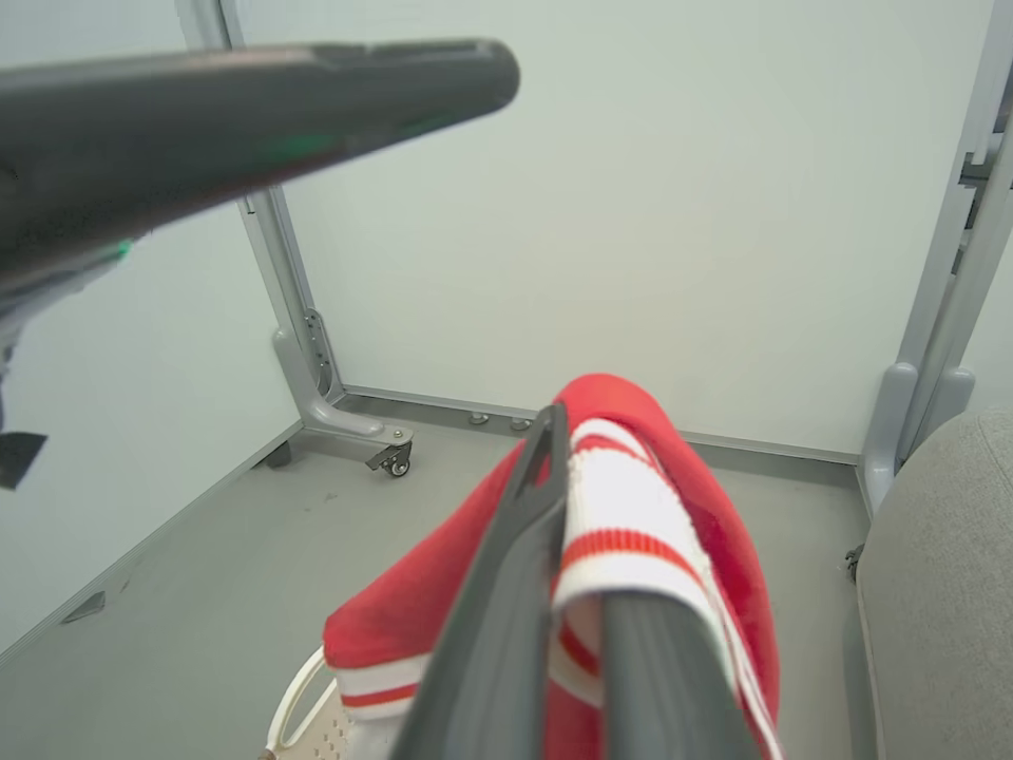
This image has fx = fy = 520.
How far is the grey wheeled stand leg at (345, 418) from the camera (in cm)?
83.0
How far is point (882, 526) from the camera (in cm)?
47.1
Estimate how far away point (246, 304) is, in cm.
74.3
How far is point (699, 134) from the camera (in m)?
0.606
